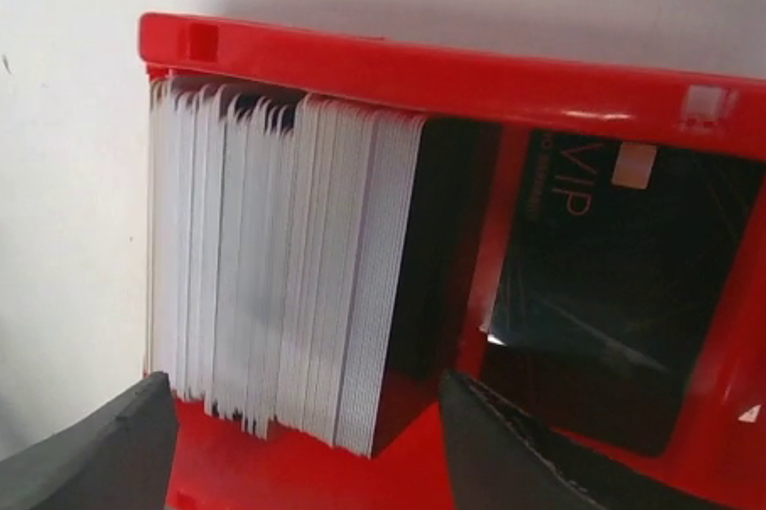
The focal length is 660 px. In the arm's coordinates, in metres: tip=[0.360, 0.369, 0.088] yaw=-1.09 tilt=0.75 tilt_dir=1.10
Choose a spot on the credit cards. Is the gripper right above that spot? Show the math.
Credit cards: at (279, 289)
Going straight down, the gripper lands at: (330, 354)
Gap right in the picture ≈ -0.014 m
Gap up in the picture ≈ 0.015 m
Picture right, in the arm's axes = (cos(yaw), sin(yaw)) = (cos(-1.09), sin(-1.09)) = (0.462, -0.887)
Picture up, in the arm's axes = (-sin(yaw), cos(yaw)) = (0.887, 0.462)
Move = gap right · picture right + gap up · picture up = -0.014 · (0.462, -0.887) + 0.015 · (0.887, 0.462) = (0.007, 0.019) m
Target = tip + move = (0.360, 0.369) + (0.007, 0.019) = (0.367, 0.388) m
Distance to move = √(0.007² + 0.019²) = 0.02025 m
Lined up (within 0.02 m)? 0.02025 ≥ 0.02, so no
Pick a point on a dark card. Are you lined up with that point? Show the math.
Dark card: at (616, 289)
Going straight down, the gripper lands at: (330, 354)
Gap right in the picture ≈ 0.060 m
Gap up in the picture ≈ 0.011 m
Picture right, in the arm's axes = (cos(yaw), sin(yaw)) = (cos(-1.09), sin(-1.09)) = (0.462, -0.887)
Picture up, in the arm's axes = (-sin(yaw), cos(yaw)) = (0.887, 0.462)
Move = gap right · picture right + gap up · picture up = 0.060 · (0.462, -0.887) + 0.011 · (0.887, 0.462) = (0.037, -0.048) m
Target = tip + move = (0.360, 0.369) + (0.037, -0.048) = (0.397, 0.321) m
Distance to move = √(0.037² + (-0.048)²) = 0.061 m
Lined up (within 0.02 m)? 0.061 ≥ 0.02, so no
